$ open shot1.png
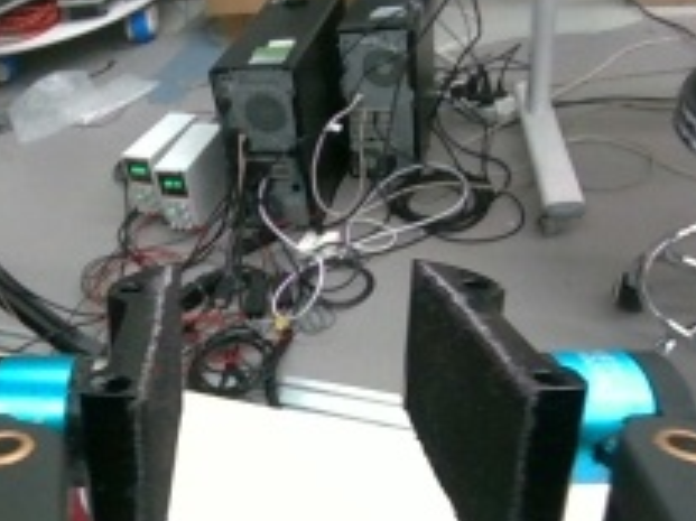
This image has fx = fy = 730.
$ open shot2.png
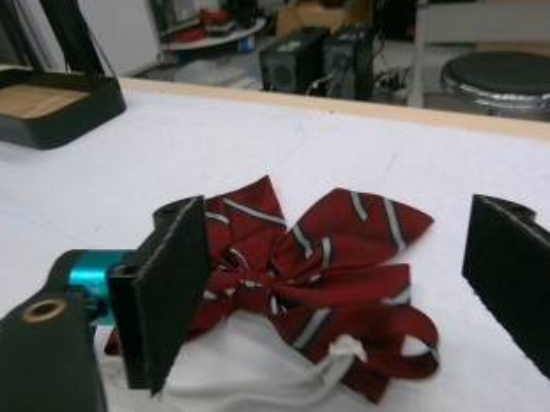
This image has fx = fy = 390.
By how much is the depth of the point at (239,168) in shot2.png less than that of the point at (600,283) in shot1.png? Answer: 1.06m.
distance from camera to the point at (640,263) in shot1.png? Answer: 1.29m.
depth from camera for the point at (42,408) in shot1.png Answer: 0.07m.
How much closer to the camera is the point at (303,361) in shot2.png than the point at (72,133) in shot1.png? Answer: 1.92m.
